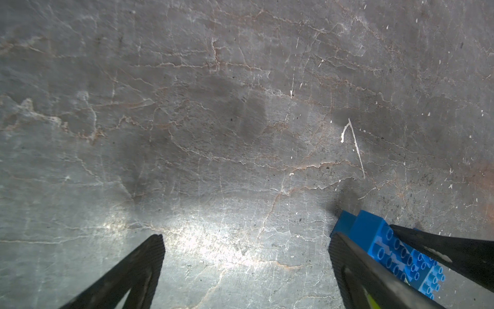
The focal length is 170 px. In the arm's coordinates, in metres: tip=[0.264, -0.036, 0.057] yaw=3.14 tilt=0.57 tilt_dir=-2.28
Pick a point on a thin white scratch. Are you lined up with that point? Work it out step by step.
Thin white scratch: at (355, 145)
Spot straight below the gripper: (223, 212)
Offset right in the picture ≈ 0.147 m
Offset up in the picture ≈ 0.048 m
Picture right, in the arm's axes = (cos(yaw), sin(yaw)) = (cos(3.14), sin(3.14)) = (-1.000, 0.002)
Picture up, in the arm's axes = (-sin(yaw), cos(yaw)) = (-0.002, -1.000)
Move = offset right · picture right + offset up · picture up = 0.147 · (-1.000, 0.002) + 0.048 · (-0.002, -1.000) = (-0.147, -0.048) m
Target = tip + move = (0.264, -0.036) + (-0.147, -0.048) = (0.117, -0.084) m
Length of the move = √((-0.147)² + (-0.048)²) = 0.155 m
Lined up (within 0.02 m)? 0.155 ≥ 0.02, so no
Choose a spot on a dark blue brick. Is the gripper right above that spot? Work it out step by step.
Dark blue brick: at (372, 233)
Spot straight below the gripper: (223, 212)
Offset right in the picture ≈ 0.122 m
Offset up in the picture ≈ -0.022 m
Picture right, in the arm's axes = (cos(yaw), sin(yaw)) = (cos(3.14), sin(3.14)) = (-1.000, 0.002)
Picture up, in the arm's axes = (-sin(yaw), cos(yaw)) = (-0.002, -1.000)
Move = offset right · picture right + offset up · picture up = 0.122 · (-1.000, 0.002) + (-0.022) · (-0.002, -1.000) = (-0.122, 0.022) m
Target = tip + move = (0.264, -0.036) + (-0.122, 0.022) = (0.142, -0.014) m
Length of the move = √((-0.122)² + 0.022²) = 0.124 m
Lined up (within 0.02 m)? 0.124 ≥ 0.02, so no
